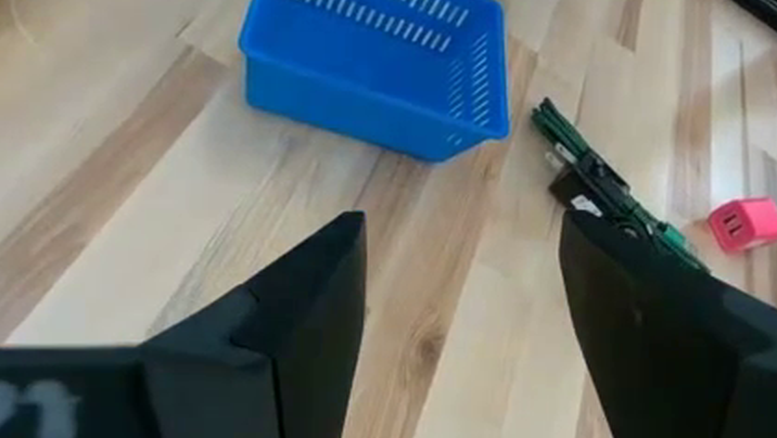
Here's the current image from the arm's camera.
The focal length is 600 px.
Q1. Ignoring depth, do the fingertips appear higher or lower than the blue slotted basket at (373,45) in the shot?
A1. lower

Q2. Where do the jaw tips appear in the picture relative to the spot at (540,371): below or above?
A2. above

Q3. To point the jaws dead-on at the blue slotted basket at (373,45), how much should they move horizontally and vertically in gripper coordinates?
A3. 4.0cm to the left / 2.8cm down

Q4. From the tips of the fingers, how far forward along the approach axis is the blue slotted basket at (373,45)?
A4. 30.8cm

